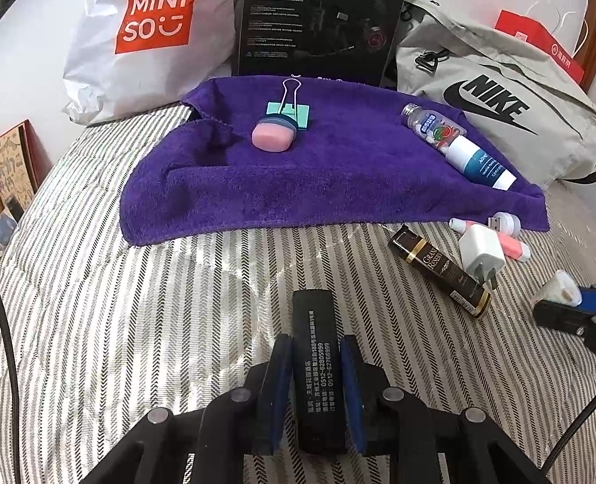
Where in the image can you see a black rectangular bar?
(317, 365)

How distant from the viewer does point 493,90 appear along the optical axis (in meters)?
0.261

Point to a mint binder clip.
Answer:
(291, 114)

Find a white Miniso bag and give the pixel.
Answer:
[142,31]

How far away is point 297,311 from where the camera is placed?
4.93 inches

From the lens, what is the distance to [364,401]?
0.227 ft

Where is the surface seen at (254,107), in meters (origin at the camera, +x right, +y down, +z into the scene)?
(-0.050, -0.150, 0.277)

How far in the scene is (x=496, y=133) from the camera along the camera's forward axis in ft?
0.945

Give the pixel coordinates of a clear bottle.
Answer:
(431, 127)

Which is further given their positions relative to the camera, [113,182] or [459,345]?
[113,182]

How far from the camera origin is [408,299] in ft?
0.482

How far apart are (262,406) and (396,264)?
12.4cm

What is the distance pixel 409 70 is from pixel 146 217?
15.61 inches

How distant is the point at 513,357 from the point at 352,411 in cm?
13.1

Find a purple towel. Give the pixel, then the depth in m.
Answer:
[320,178], 0.155 m

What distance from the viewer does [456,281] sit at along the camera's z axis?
147 millimetres

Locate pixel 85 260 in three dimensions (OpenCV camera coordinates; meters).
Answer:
(-0.144, 0.007, 0.144)

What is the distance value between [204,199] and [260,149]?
0.297 feet

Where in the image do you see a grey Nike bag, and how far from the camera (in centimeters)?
[497,98], 26.1 centimeters

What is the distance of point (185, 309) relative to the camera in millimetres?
131

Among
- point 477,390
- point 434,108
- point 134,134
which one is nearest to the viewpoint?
point 477,390

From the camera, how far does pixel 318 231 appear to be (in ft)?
0.571

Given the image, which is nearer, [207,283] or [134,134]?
[207,283]
